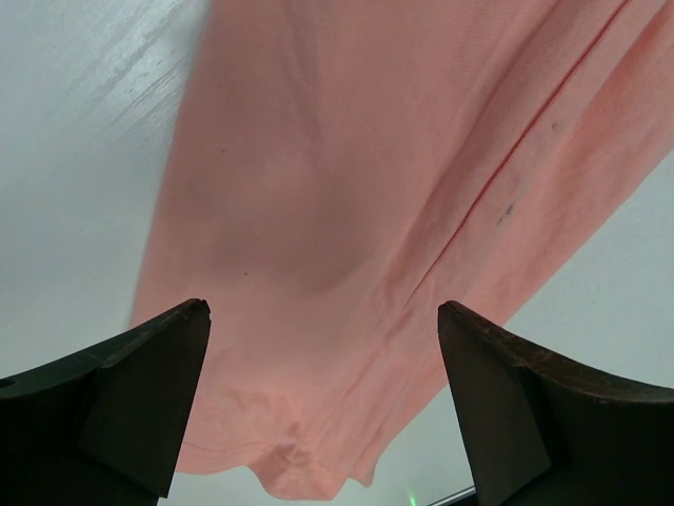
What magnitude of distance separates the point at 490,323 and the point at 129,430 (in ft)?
0.31

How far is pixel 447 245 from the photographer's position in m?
0.19

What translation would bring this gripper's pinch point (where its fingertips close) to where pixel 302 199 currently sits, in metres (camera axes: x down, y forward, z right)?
(-0.041, 0.021, -0.010)

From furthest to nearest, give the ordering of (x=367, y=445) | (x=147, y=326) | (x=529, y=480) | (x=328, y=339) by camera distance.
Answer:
1. (x=367, y=445)
2. (x=328, y=339)
3. (x=147, y=326)
4. (x=529, y=480)

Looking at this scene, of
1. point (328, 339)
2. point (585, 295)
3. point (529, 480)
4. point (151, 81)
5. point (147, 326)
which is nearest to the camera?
point (529, 480)

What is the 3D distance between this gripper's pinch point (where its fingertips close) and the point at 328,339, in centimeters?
6.8

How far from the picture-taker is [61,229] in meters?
0.17

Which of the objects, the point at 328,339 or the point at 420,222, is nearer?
the point at 420,222

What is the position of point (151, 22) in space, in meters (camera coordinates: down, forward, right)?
(-0.077, 0.133, -0.062)

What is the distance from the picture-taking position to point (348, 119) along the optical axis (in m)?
0.15

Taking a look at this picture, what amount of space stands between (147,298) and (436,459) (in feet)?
0.85

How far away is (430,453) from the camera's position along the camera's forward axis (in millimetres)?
321

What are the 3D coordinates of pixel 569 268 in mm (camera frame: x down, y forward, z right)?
(5, 220, 123)

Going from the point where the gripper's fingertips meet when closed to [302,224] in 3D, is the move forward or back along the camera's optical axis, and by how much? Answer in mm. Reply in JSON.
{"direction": "forward", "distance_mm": 28}

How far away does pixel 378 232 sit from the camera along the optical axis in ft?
0.59

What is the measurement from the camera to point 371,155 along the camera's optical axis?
161mm

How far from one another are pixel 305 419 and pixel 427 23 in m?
0.21

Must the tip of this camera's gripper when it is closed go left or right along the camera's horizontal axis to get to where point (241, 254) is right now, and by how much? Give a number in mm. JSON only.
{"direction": "left", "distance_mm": 38}

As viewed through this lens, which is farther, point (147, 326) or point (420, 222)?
point (420, 222)

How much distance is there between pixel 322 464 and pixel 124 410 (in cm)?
19.5

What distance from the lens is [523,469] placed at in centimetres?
8.2

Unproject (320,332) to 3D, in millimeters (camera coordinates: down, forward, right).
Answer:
(37, 209, -10)

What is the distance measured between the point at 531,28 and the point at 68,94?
6.34 inches

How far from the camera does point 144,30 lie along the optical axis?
134mm

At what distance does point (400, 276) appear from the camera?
19.6 cm

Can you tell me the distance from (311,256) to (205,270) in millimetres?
47

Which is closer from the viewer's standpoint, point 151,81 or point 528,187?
point 151,81
